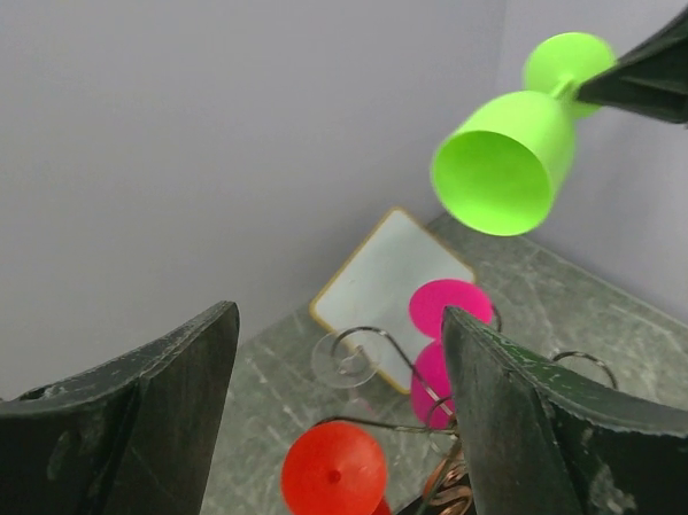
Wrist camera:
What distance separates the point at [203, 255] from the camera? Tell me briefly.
Approximately 675 millimetres.
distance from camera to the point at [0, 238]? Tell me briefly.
It's roughly 487 millimetres from the lens.
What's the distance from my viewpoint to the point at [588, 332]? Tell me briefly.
Around 775 millimetres.
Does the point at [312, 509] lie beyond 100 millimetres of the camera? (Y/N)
Y
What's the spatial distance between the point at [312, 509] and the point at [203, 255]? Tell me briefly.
Estimated: 453 millimetres.
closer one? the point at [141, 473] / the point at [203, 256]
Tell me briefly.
The point at [141, 473], it seems.
